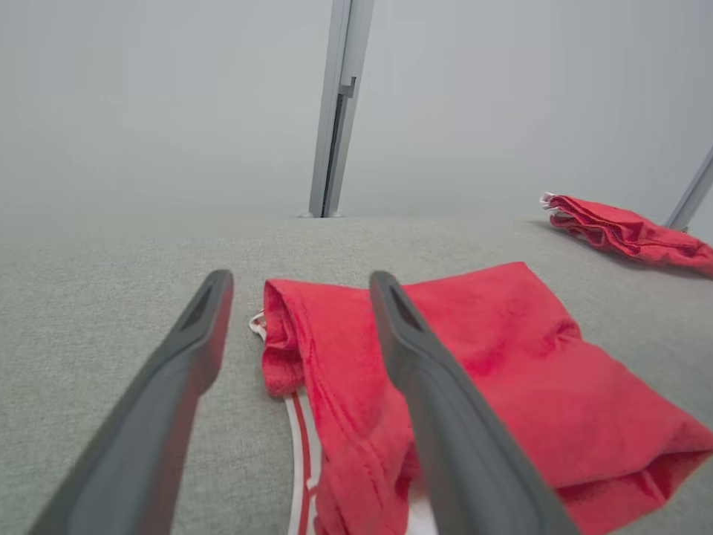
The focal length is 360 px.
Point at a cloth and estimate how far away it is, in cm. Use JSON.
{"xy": [632, 234], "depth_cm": 41.0}
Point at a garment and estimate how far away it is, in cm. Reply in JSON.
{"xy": [506, 372], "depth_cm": 19.6}
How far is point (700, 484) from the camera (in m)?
0.194
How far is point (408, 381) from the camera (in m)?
0.081
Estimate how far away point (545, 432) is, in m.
0.149
